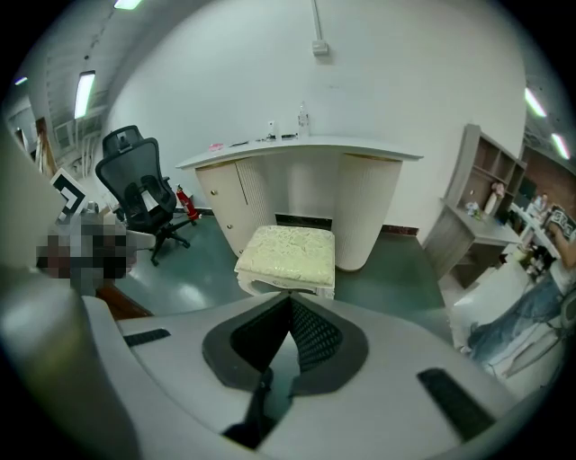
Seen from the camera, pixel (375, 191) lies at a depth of 49.6cm.
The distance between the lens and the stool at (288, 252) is 48.4cm.
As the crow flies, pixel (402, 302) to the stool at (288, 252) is 84.2cm.
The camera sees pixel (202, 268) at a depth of 97.5cm.
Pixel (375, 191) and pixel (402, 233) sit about 94.8cm from each other.
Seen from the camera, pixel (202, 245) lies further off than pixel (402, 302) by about 52.3cm.
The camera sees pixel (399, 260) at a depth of 88.7cm.
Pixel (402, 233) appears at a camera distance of 107.2cm.
